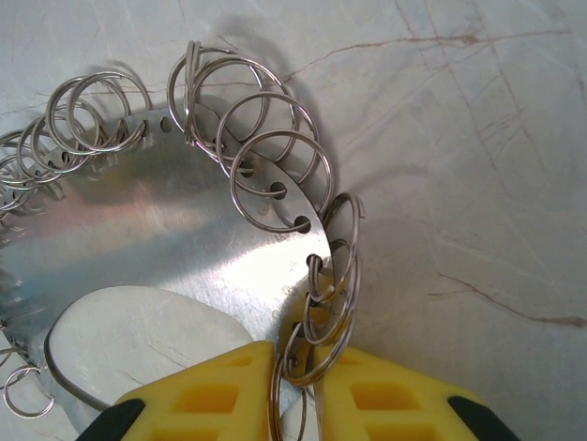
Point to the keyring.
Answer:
(246, 170)

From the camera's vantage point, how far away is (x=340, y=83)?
0.252 feet

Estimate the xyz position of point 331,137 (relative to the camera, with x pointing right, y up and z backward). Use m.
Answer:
(0.008, 0.018, -0.080)

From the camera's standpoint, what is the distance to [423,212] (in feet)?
0.245

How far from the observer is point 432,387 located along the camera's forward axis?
0.066 m

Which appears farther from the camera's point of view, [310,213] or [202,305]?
[202,305]

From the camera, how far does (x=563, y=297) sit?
67mm

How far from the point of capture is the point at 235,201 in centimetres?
9.0

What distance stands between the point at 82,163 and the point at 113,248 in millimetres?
29

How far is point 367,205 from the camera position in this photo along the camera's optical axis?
80 millimetres

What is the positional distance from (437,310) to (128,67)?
102mm

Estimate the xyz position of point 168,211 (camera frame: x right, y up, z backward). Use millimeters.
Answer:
(-36, 3, -106)

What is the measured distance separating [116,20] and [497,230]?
109mm

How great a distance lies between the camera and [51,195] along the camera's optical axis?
0.130m

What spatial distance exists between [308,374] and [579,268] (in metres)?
0.056

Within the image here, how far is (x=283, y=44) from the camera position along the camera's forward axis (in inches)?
3.17

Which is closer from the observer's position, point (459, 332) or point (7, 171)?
point (459, 332)

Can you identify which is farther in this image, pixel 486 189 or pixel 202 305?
pixel 202 305
